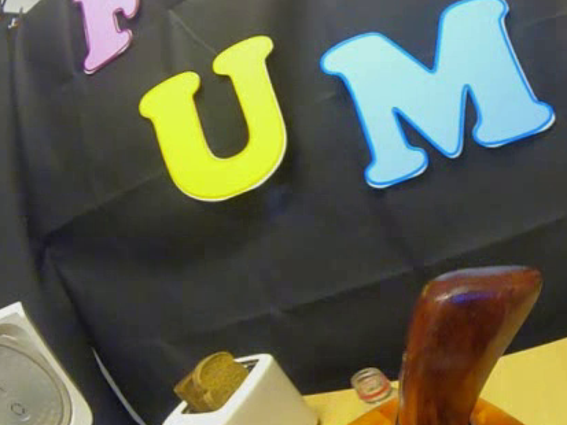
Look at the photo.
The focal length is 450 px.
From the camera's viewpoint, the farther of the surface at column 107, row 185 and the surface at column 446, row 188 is the surface at column 107, row 185.
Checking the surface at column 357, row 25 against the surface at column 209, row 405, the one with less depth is the surface at column 209, row 405.
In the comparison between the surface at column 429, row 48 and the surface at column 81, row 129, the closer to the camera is the surface at column 429, row 48.
